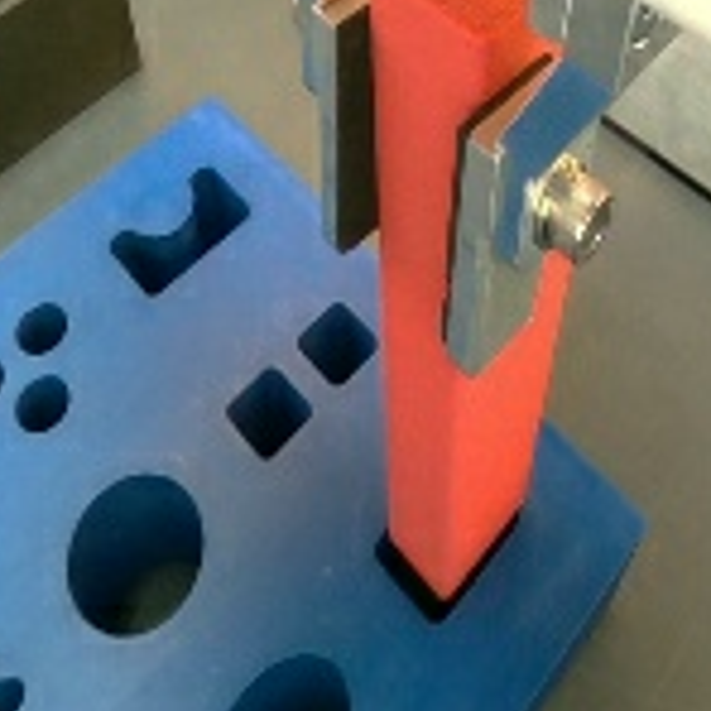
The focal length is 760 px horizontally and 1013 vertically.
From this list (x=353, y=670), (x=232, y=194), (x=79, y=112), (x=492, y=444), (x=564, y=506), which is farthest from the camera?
(x=79, y=112)

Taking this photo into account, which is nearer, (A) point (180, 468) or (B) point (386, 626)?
(B) point (386, 626)

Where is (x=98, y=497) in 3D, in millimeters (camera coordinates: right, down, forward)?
(-84, 35, 246)

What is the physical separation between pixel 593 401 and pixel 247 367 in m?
0.15

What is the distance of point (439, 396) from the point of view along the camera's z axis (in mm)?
175

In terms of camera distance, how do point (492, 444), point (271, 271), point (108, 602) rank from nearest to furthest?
1. point (492, 444)
2. point (108, 602)
3. point (271, 271)

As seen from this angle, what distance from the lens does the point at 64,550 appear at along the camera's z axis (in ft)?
0.78

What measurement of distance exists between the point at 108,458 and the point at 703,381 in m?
0.25

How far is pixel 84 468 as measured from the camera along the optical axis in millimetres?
251

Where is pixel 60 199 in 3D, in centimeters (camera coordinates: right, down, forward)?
(-14.8, -5.9, 38.5)

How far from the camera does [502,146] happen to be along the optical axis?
0.12m

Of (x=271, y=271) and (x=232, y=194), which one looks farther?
(x=232, y=194)

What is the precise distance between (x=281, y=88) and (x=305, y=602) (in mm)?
256

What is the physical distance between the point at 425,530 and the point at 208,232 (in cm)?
16.6

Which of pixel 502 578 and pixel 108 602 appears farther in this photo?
pixel 108 602

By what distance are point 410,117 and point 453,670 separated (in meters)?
0.13

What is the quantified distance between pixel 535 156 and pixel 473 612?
0.13m

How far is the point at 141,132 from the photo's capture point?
16.02 inches

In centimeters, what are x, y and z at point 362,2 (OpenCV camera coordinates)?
(0.1, -4.7, 13.7)

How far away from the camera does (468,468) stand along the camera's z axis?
0.633 feet

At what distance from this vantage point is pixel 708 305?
0.34 metres

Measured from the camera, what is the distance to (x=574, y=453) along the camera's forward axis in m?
0.25

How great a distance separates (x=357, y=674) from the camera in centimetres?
21.6
